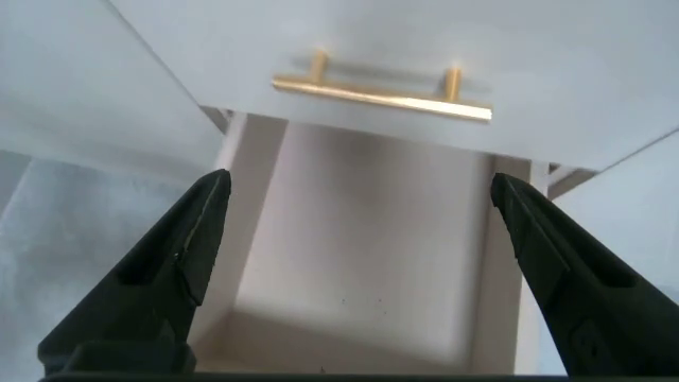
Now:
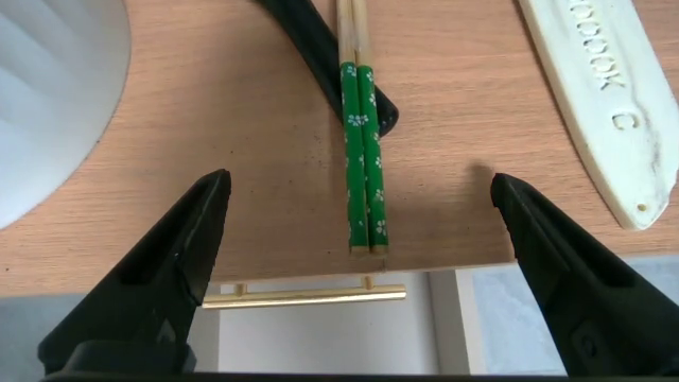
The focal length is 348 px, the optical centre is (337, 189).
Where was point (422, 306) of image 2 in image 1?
[471, 237]
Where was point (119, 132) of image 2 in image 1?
out of view
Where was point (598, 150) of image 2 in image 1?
out of view
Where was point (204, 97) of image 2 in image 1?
out of view
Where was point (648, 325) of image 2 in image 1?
on the gripper
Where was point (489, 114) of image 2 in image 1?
out of view
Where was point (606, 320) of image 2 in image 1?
on the gripper
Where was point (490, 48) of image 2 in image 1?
out of view
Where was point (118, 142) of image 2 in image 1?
out of view
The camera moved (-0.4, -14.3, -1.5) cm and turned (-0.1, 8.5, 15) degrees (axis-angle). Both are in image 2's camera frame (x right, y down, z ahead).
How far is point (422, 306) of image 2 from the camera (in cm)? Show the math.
Match in image 1: (471, 237)
Lens distortion: small
With the camera's turn undone = (471, 237) rotated by (0.1, -8.5, -15) degrees = (422, 206)
Disparity in y = 206 - 306 = -100 px
Pixels from centre = 206 - 189 = 17 px
Depth = (focal length * move down - pixels from centre * move ahead) / disparity = (348 * (-14.3) - 17 * (-1.5)) / (-100) = (-4976.4 - (-25.5)) / (-100) = -4950.9 / (-100) = 49.5 cm
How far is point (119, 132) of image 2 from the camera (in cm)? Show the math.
Match in image 1: out of view, so can't triangulate
Depth ≈ 16.3 cm
